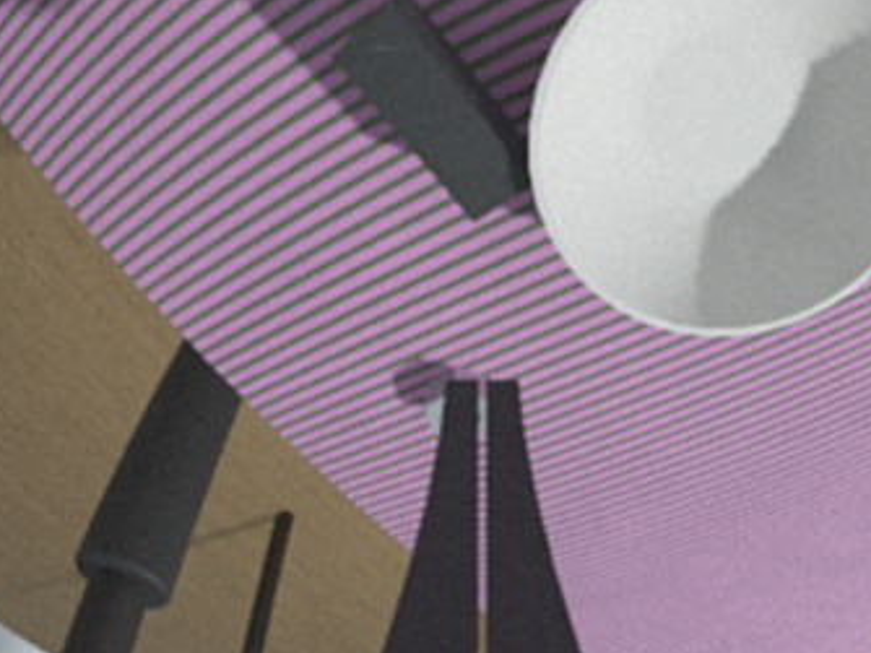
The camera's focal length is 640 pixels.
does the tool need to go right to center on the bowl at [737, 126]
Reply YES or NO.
YES
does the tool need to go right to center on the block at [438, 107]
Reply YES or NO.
NO
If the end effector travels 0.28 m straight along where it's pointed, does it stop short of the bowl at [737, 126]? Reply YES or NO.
NO
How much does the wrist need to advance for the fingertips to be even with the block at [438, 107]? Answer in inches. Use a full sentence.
The forward distance from the fingertips along the approach axis to the block at [438, 107] is 4.2 in.
